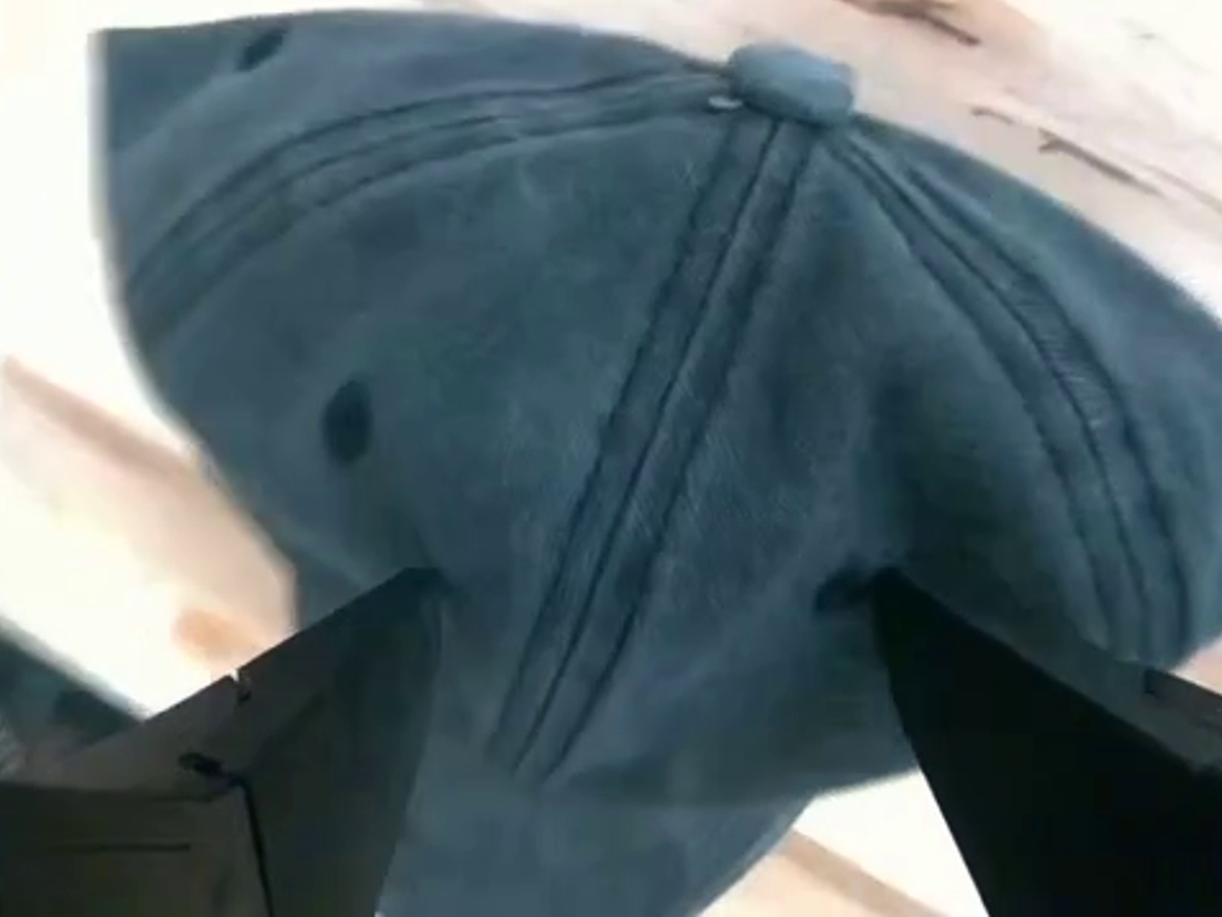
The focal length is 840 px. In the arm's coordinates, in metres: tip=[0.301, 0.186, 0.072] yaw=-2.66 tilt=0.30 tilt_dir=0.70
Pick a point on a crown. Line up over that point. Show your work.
Crown: at (735, 401)
Going straight down, the gripper lands at: (674, 596)
Error right in the picture ~ 0.006 m
Error up in the picture ~ 0.027 m
Picture right, in the arm's axes = (cos(yaw), sin(yaw)) = (cos(-2.66), sin(-2.66)) = (-0.886, -0.463)
Picture up, in the arm's axes = (-sin(yaw), cos(yaw)) = (0.463, -0.886)
Move = error right * picture right + error up * picture up = 0.006 * (-0.886, -0.463) + 0.027 * (0.463, -0.886) = (0.007, -0.027) m
New position = tip + move = (0.301, 0.186) + (0.007, -0.027) = (0.308, 0.159) m
Length of the move = sqrt(0.007**2 + (-0.027)**2) = 0.028 m
Already lined up (within 0.02 m)? 0.028 >= 0.02, so no
